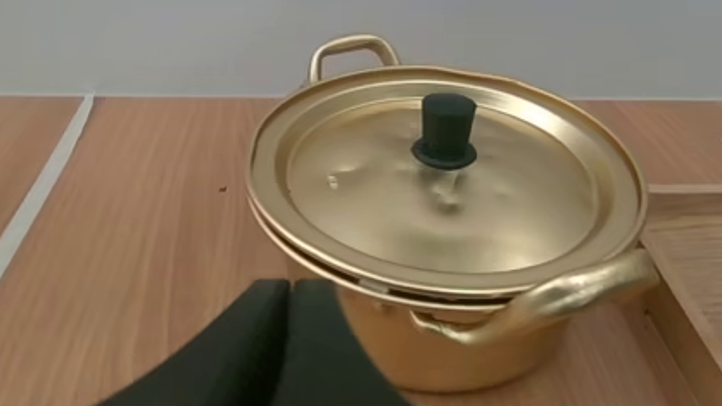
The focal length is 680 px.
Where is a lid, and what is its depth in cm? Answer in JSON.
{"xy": [425, 180], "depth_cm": 27.3}
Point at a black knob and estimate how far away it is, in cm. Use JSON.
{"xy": [444, 149], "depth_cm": 27.8}
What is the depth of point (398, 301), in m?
0.224
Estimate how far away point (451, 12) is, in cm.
47.0
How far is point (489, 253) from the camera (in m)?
0.244
